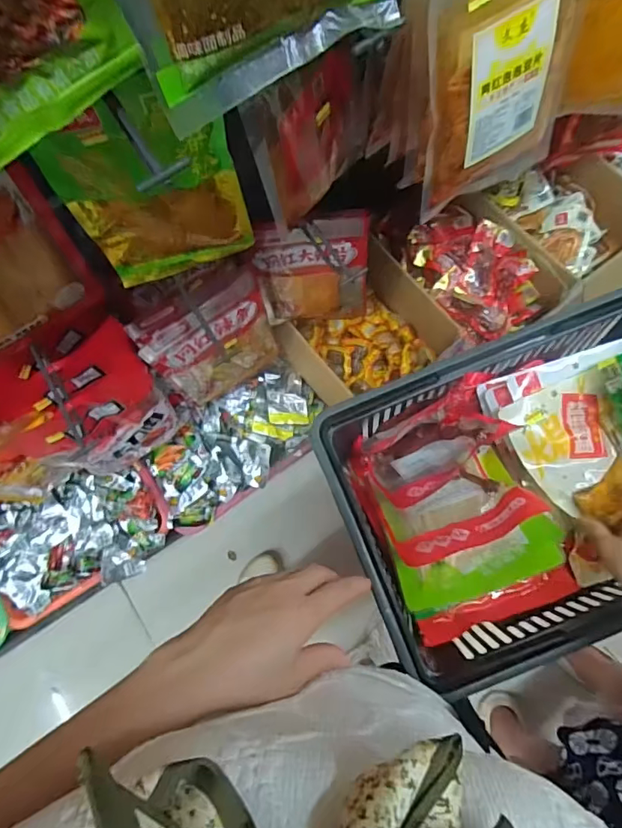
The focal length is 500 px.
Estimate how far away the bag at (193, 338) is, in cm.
81.3
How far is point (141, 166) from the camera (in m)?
0.496
